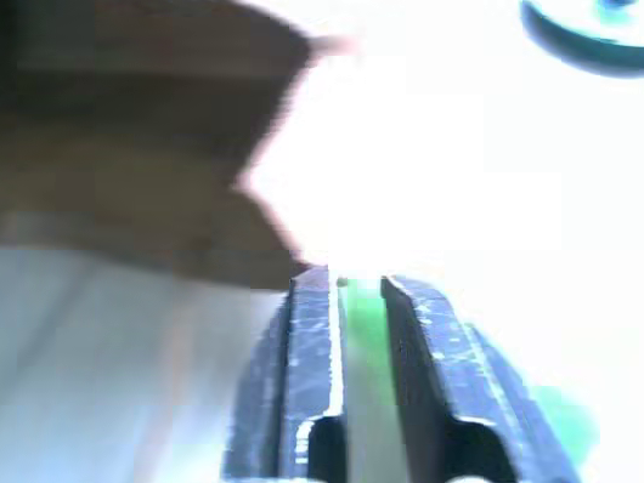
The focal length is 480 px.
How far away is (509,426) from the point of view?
0.061m

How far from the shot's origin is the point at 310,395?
63 mm

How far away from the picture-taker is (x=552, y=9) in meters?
0.233

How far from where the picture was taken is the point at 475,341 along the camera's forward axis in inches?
2.83

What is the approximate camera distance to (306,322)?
0.245 feet

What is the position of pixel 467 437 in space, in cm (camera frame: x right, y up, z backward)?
(1.9, -2.5, -6.2)

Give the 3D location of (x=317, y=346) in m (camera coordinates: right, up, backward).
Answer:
(-0.001, -0.015, -0.070)

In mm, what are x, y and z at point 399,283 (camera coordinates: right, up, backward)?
(14, -8, -87)

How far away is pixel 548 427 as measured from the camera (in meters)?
0.062

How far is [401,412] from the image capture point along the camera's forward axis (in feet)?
0.257

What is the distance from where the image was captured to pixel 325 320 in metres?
0.075

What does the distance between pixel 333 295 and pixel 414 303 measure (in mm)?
13

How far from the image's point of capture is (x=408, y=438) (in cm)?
7.4

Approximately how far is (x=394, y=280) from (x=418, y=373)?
2.1cm

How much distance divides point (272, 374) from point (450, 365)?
0.96 inches
